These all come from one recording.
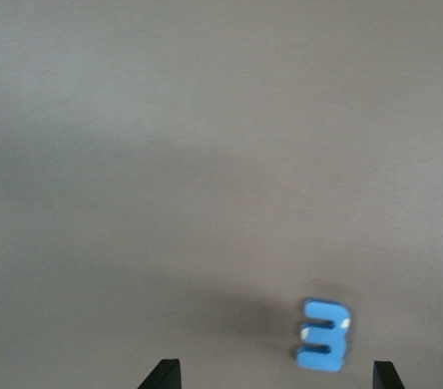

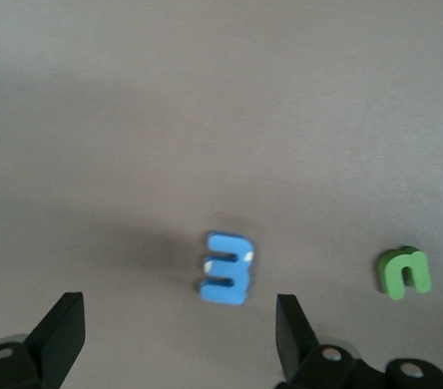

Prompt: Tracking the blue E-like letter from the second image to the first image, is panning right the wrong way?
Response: no

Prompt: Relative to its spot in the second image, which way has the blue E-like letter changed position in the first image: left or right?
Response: right

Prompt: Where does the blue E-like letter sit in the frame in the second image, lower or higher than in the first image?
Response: higher

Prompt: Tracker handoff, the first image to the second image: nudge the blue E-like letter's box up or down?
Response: up

